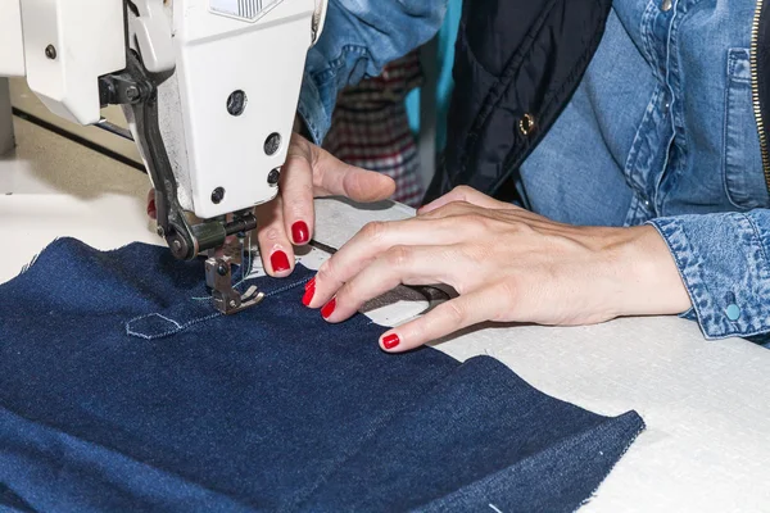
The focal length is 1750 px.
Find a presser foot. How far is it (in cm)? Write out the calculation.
Pixel: (225, 287)
Endpoints: (205, 260), (245, 308)
Apparent span = √((245 − 205)² + (308 − 260)²) = 62 px
Physical span ≈ 3.0 cm
Distance = focal length × physical span / apparent span = 1750 × 3.0 / 62 = 84.7 cm
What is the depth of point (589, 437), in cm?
77.4
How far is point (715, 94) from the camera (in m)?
0.933
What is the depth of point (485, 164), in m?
1.045
